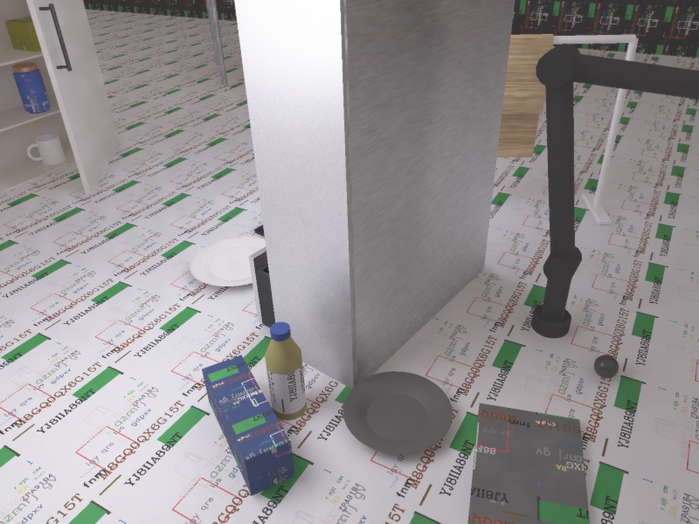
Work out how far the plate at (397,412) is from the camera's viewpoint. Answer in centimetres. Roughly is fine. I'd say 92 cm.
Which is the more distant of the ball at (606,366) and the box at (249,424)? That's the ball.
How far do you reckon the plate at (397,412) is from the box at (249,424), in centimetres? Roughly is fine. Around 24 cm, point to point.
